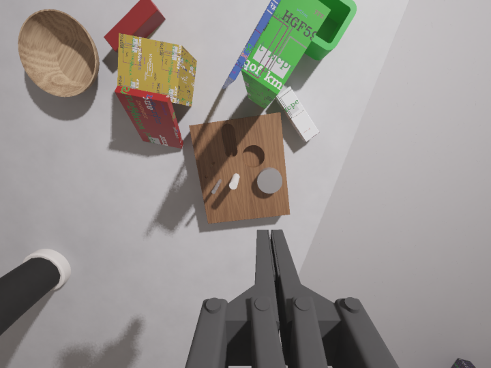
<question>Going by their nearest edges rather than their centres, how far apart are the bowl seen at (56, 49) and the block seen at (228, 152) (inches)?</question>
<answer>~6.2 inches</answer>
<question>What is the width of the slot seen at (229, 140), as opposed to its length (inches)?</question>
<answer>~0.8 inches</answer>
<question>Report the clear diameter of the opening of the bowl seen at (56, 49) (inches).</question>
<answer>~4.5 inches</answer>
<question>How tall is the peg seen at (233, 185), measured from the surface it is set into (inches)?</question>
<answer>~2.1 inches</answer>
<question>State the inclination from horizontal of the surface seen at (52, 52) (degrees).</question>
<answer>~45 deg</answer>
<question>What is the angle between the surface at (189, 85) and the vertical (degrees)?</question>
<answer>~0 deg</answer>
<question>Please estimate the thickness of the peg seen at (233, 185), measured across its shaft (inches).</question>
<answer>~0.5 inches</answer>
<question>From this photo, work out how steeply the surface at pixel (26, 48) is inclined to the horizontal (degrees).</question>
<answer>~67 deg</answer>
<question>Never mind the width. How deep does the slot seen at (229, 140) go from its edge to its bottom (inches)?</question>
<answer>~0.6 inches</answer>
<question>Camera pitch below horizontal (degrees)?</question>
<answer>~75 deg</answer>
